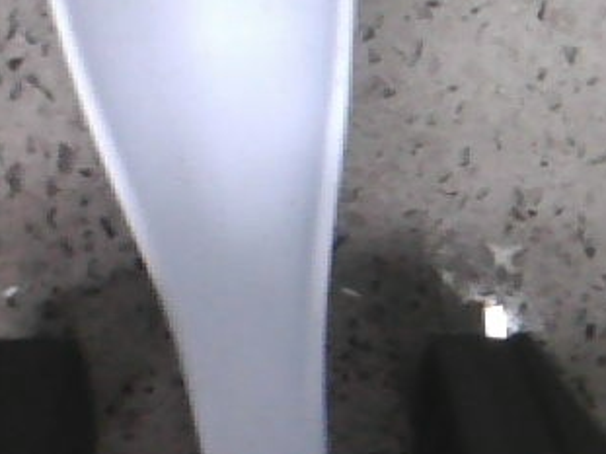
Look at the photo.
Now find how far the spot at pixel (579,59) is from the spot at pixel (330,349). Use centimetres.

5.4

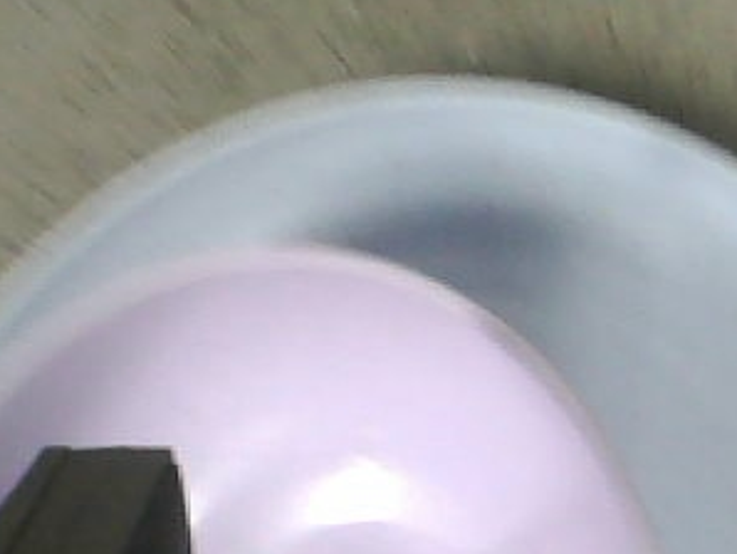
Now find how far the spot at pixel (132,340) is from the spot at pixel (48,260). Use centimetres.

4.9

